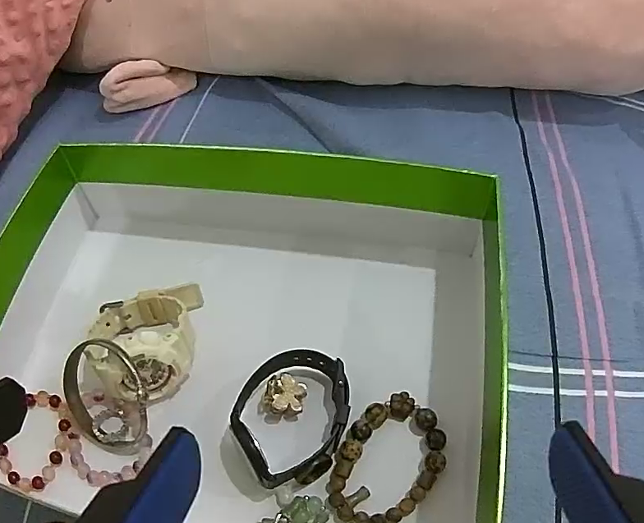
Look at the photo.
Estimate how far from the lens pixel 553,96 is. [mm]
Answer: 426 mm, roughly.
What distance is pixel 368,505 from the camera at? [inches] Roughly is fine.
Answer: Estimated at 9 in.
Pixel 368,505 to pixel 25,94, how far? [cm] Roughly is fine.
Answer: That's roughly 43 cm.
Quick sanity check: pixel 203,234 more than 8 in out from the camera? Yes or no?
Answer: yes
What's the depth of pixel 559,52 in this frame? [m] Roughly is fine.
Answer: About 0.35 m.
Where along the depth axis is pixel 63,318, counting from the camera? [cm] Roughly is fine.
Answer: Estimated at 30 cm.
